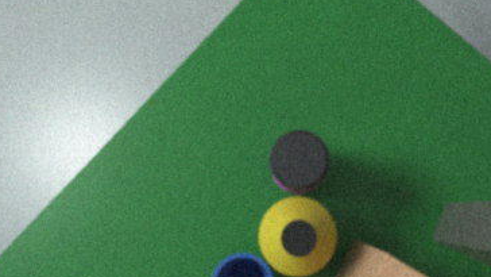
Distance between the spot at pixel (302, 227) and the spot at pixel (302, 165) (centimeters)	5.6 cm
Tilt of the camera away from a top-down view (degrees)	7 degrees
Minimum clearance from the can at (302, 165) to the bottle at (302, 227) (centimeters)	0.5 cm
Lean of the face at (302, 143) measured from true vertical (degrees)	90 degrees
